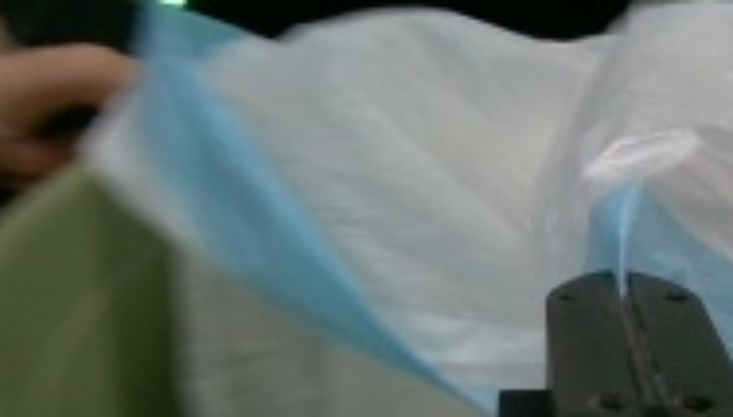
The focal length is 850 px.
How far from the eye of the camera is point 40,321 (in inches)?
8.54

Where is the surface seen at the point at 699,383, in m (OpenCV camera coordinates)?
(0.032, 0.017, 0.077)

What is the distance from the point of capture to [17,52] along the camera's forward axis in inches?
13.00

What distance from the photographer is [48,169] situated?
326 mm

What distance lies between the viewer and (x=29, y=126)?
1.032 ft

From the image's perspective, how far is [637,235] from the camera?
0.12m

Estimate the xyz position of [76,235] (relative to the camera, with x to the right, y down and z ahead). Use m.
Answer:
(-0.071, 0.008, 0.233)

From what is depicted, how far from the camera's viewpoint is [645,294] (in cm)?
10.2

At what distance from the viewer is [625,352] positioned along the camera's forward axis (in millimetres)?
86

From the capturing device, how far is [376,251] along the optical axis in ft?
0.50

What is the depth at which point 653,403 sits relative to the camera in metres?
0.07
